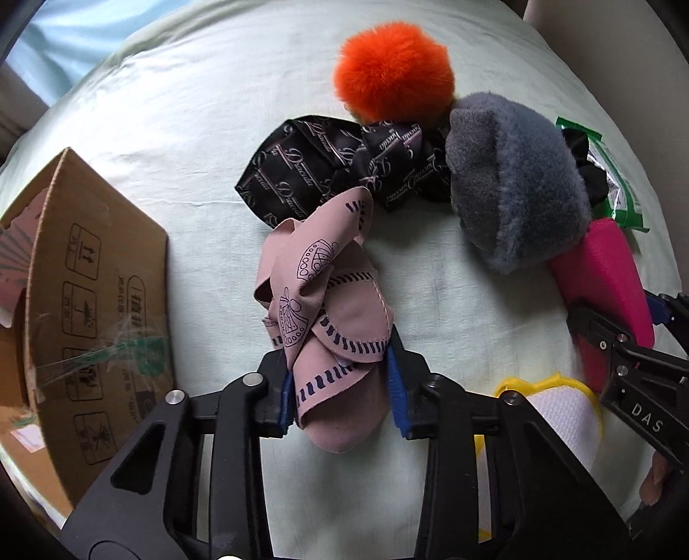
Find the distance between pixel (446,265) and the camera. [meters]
0.130 meters.
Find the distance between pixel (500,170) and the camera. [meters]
0.087 meters.
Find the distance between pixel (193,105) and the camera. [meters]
0.182 meters.
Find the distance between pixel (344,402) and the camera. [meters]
0.086 meters.
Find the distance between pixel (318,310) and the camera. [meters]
0.087 meters.
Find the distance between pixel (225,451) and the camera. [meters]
0.048 meters.
